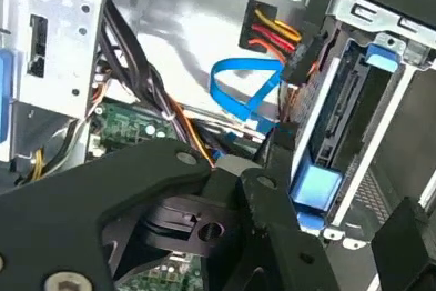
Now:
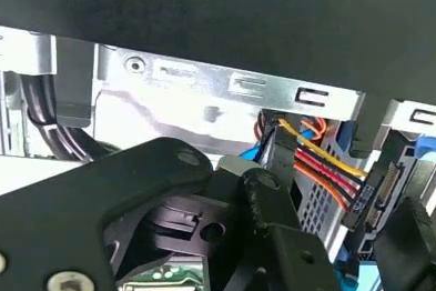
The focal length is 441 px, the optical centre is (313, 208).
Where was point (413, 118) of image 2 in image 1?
[354, 12]
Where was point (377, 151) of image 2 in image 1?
[337, 58]
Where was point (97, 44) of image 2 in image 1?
out of view
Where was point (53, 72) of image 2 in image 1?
out of view
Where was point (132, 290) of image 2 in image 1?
hidden
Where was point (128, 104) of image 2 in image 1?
[172, 45]
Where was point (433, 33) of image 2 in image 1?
out of view
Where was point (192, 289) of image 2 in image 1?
hidden
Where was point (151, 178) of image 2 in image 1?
on the gripper
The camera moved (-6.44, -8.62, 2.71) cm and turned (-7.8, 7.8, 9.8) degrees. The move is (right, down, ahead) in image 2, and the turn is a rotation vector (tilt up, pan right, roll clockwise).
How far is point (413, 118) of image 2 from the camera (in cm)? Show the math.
Match in image 1: (354, 12)
Lens distortion: small
Corrected for the turn = (354, 12) rotated by (7.8, -7.8, -9.8) degrees = (253, -65)
Parallax in y = -65 - 118 = -183 px
Pixels from centre = -65 - 208 = -273 px
Depth = (focal length * move down - pixels from centre * move ahead) / parallax = (441 * (-8.62) - (-273) * 2.71) / (-183) = (-3801.42 - (-739.83)) / (-183) = -3061.59 / (-183) = 16.7 cm
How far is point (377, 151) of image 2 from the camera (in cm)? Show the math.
Match in image 1: (337, 58)
Lens distortion: small
Corrected for the turn = (337, 58) rotated by (7.8, -7.8, -9.8) degrees = (244, -10)
Parallax in y = -10 - 151 = -161 px
Pixels from centre = -10 - 208 = -218 px
Depth = (focal length * move down - pixels from centre * move ahead) / parallax = (441 * (-8.62) - (-218) * 2.71) / (-161) = (-3801.42 - (-590.78)) / (-161) = -3210.64 / (-161) = 19.9 cm
